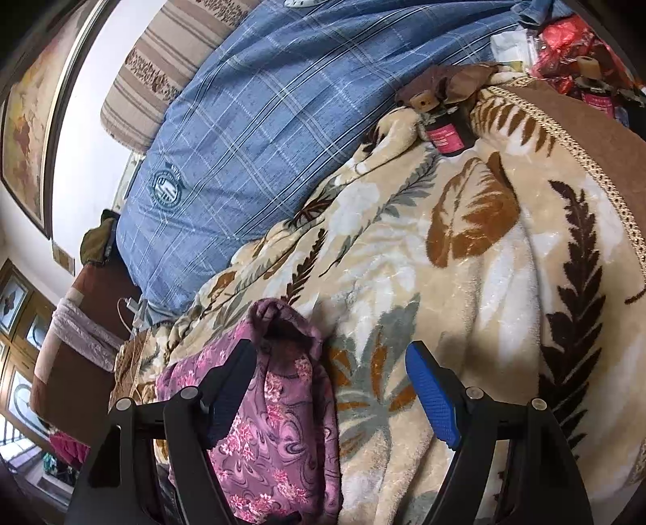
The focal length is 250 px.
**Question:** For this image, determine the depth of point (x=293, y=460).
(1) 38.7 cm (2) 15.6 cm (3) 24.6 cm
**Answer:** (2)

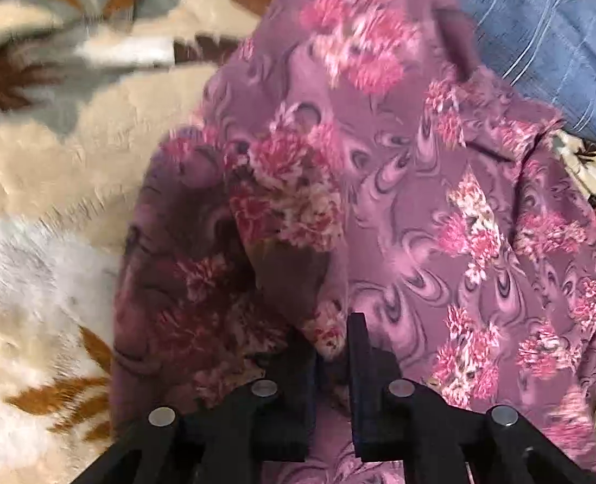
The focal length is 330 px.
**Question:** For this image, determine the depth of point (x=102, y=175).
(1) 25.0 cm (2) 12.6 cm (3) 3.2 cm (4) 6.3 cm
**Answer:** (2)

